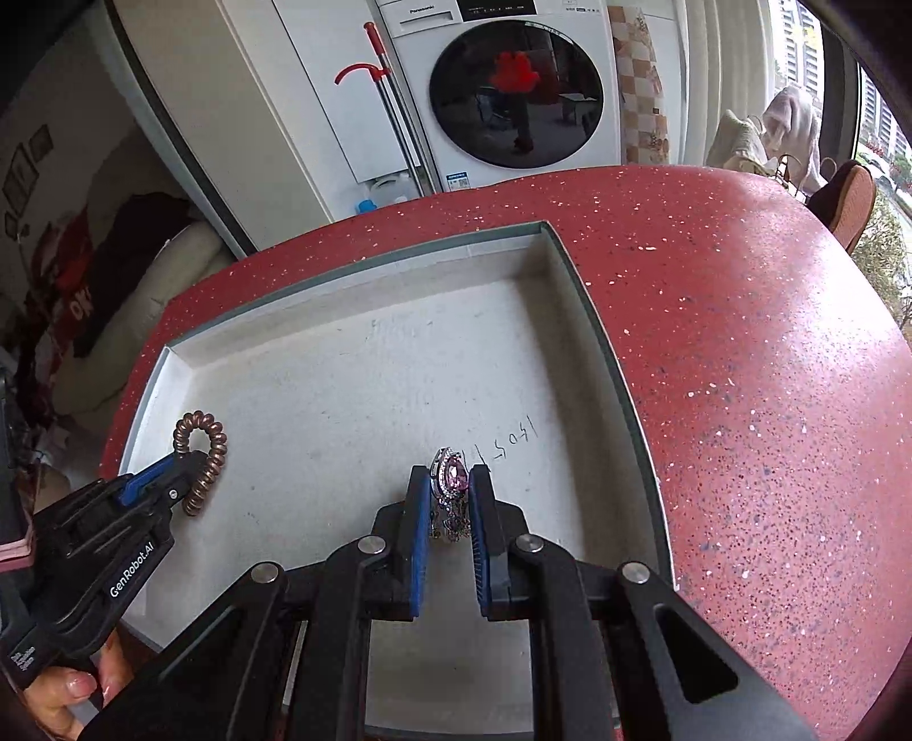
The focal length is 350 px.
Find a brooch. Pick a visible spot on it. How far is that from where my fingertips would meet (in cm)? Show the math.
Where the fingertips would meet: at (449, 486), depth ≈ 12.9 cm
Brooch: at (452, 479), depth ≈ 12.1 cm
Ahead = object depth - fingertip depth = 12.1 - 12.9 = -0.8 cm
Right of the fingertips ≈ 0.1 cm
Down from the fingertips ≈ -0.5 cm
Straight-line distance = √(ahead² + right² + down²) = √((-0.8)² + 0.1² + (-0.5)²) = 0.9 cm
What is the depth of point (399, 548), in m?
0.07
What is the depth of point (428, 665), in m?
0.10
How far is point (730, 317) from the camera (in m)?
0.14
